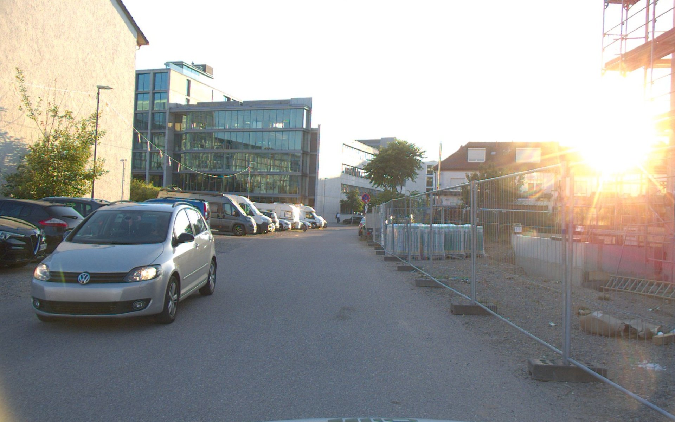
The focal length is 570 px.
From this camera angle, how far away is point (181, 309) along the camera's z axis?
316 inches

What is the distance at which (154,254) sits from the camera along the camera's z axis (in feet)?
24.7

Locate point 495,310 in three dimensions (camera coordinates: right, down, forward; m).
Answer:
(2.26, 1.46, 8.45)

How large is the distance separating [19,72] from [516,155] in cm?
4354

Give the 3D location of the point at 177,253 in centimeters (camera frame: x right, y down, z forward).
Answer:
(-234, 61, 802)

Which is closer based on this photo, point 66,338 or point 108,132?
point 66,338

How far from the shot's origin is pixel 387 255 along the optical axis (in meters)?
21.8

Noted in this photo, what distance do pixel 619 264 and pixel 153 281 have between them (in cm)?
1347

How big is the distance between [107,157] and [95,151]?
3.23ft

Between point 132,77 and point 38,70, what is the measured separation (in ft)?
21.5

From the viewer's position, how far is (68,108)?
25.2m

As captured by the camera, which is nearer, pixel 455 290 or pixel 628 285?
pixel 455 290

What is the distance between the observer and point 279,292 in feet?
35.0

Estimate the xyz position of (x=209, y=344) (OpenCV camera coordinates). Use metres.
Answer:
(-1.53, 1.49, 6.51)

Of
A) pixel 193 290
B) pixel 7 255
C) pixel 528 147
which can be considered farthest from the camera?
pixel 528 147

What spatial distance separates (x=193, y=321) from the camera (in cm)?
779

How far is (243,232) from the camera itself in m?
36.4

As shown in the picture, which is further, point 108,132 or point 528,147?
point 528,147

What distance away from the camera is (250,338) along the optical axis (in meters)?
6.96

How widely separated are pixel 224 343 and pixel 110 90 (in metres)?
20.5

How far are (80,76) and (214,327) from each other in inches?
879

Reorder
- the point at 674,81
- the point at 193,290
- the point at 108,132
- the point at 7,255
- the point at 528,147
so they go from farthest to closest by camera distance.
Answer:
the point at 528,147 → the point at 108,132 → the point at 674,81 → the point at 7,255 → the point at 193,290

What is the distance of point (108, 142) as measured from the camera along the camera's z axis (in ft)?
91.7
